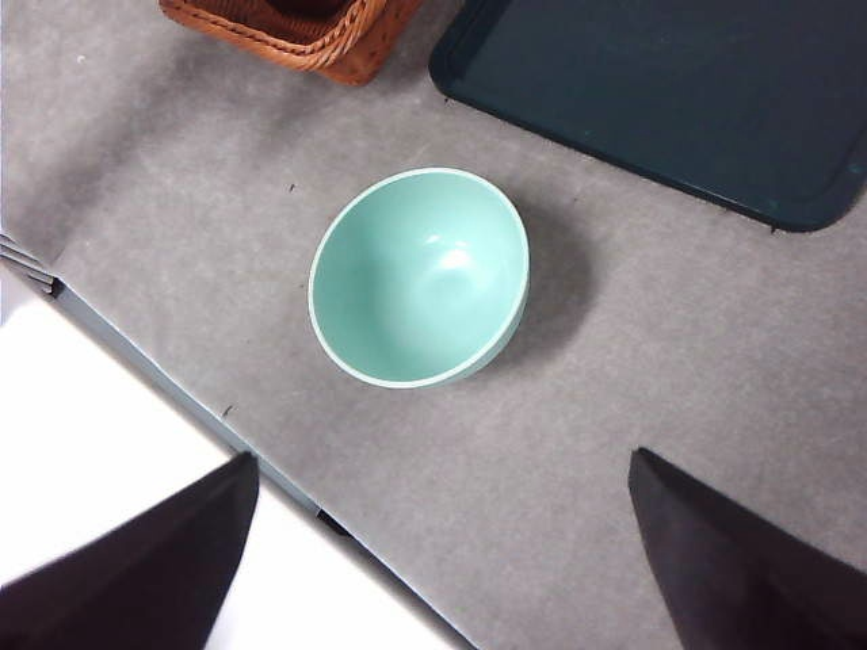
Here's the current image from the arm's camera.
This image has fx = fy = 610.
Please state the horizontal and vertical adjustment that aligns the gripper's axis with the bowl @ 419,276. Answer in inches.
Left by 0.6 in; down by 1.3 in.
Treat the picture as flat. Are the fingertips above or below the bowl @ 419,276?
Below.
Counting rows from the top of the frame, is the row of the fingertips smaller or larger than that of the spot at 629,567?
Smaller.
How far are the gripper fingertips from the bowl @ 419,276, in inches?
9.8 in.
